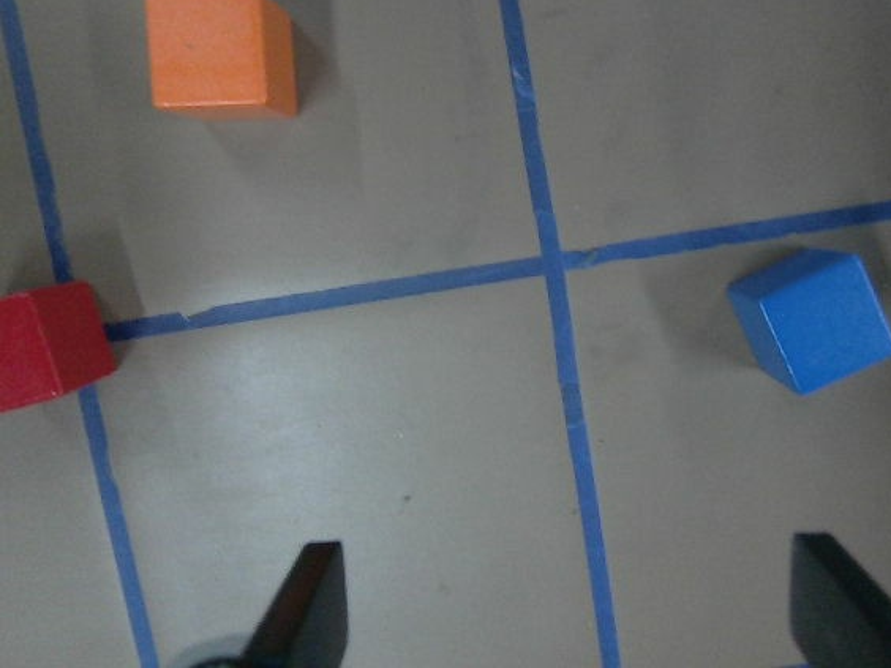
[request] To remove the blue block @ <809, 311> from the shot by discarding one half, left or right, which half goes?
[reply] right
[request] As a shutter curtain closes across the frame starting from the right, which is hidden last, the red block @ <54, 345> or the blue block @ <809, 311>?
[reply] the red block
